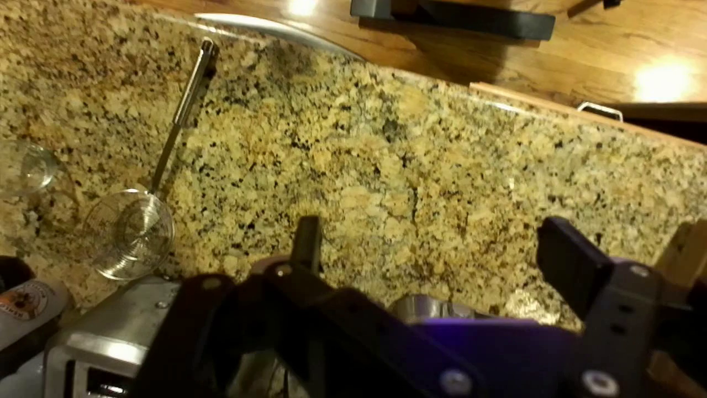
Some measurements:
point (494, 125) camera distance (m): 0.572
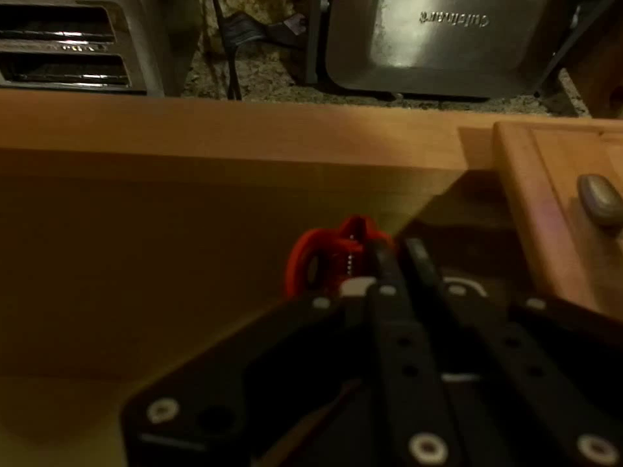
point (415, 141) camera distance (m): 0.223
